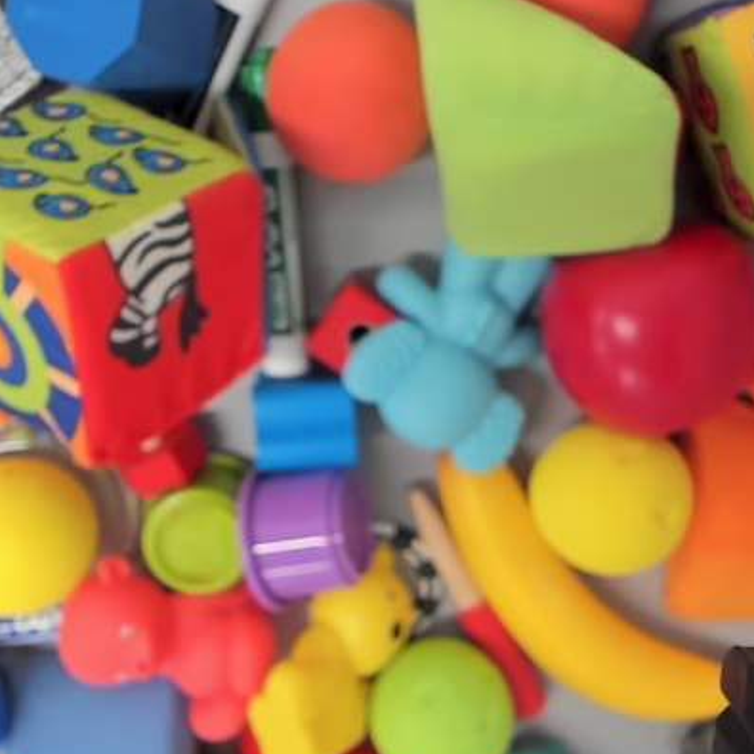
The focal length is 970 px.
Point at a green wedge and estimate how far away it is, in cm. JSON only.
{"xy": [533, 123], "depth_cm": 28.1}
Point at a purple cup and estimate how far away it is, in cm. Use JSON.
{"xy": [302, 535], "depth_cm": 37.0}
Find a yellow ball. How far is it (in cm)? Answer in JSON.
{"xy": [12, 535], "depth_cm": 36.3}
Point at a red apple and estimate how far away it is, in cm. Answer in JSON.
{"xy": [655, 329], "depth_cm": 32.9}
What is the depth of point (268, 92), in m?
0.34
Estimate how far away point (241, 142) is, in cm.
32.3
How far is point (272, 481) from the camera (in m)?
0.39
